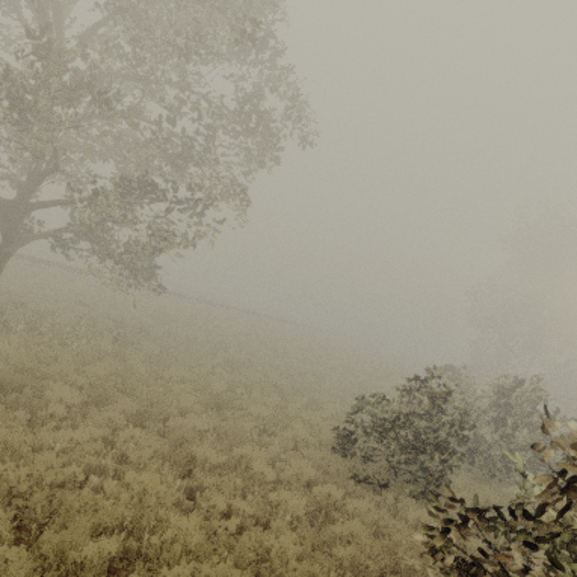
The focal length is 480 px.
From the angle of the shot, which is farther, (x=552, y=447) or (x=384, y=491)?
(x=384, y=491)

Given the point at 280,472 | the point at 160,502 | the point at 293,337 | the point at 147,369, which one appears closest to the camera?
the point at 160,502

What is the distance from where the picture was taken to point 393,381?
106 feet

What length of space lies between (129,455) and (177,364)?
743 centimetres

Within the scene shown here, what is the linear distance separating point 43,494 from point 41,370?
6.26 meters

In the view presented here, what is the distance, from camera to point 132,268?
737 inches

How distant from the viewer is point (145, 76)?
1549 centimetres

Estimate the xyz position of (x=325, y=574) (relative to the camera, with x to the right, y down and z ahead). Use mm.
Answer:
(504, 3822, 6152)

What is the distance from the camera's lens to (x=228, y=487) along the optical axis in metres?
7.92

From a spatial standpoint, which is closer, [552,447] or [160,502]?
[552,447]

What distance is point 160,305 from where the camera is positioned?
104 feet

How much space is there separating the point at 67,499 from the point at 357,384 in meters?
19.0

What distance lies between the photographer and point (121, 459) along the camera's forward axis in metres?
8.71

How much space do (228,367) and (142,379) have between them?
5676 mm

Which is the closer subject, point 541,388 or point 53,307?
point 541,388

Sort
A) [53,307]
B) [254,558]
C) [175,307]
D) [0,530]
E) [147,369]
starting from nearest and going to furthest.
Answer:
[0,530]
[254,558]
[147,369]
[53,307]
[175,307]

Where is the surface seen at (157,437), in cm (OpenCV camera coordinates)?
(-263, 310, 1006)

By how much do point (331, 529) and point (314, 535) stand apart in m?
0.34

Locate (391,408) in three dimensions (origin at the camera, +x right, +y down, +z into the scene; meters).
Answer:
(2.51, 2.92, 11.24)

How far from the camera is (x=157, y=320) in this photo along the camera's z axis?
24775 millimetres

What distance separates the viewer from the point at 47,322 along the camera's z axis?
15762 millimetres

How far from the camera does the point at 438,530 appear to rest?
4.83m
